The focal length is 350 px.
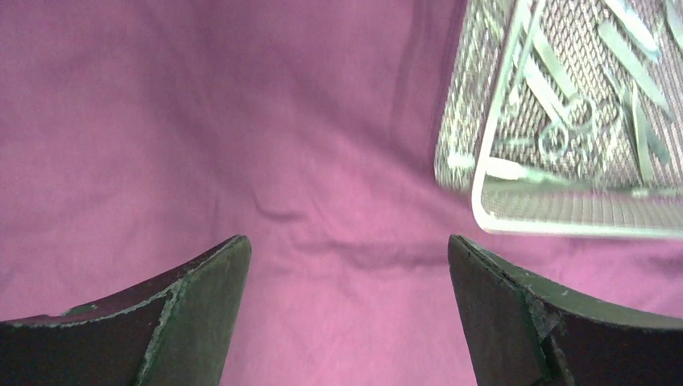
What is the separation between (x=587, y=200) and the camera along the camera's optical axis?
0.275m

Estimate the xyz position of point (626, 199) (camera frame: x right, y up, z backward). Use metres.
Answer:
(0.239, -0.005, -0.294)

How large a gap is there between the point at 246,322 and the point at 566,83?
312 millimetres

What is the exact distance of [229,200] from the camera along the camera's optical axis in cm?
24.2

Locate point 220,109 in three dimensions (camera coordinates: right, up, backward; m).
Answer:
(-0.081, 0.053, -0.220)

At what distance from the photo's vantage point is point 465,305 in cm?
12.4

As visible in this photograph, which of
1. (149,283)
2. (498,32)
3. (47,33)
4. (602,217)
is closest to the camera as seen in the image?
(149,283)

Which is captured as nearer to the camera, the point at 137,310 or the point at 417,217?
the point at 137,310

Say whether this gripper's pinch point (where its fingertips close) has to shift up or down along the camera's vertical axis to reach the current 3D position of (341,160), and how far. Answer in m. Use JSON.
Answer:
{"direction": "up", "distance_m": 0.043}

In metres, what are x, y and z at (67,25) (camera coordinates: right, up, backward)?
(-0.153, 0.092, -0.188)

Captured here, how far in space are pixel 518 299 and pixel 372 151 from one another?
176mm

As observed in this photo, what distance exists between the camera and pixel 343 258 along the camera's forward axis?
10.96 inches

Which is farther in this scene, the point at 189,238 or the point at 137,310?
the point at 189,238

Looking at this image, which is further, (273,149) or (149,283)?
(273,149)

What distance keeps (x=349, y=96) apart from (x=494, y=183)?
12.5 cm

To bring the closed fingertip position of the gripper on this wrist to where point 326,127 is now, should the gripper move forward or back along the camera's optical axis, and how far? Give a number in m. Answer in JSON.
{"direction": "forward", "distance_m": 0.089}

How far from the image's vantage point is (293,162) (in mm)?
242

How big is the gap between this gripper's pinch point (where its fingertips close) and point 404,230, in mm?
140

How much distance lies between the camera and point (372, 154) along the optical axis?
25.2 centimetres

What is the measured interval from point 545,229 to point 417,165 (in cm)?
9.7

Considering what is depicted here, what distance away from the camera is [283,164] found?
0.241 metres

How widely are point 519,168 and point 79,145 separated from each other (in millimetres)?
305

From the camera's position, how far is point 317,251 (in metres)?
0.271

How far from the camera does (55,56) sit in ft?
0.628

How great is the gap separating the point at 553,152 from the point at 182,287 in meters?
0.289

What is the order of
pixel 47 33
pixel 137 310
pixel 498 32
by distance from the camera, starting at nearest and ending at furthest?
pixel 137 310, pixel 47 33, pixel 498 32

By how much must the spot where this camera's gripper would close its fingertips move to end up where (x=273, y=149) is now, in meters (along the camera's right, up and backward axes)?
(-0.050, 0.049, -0.087)
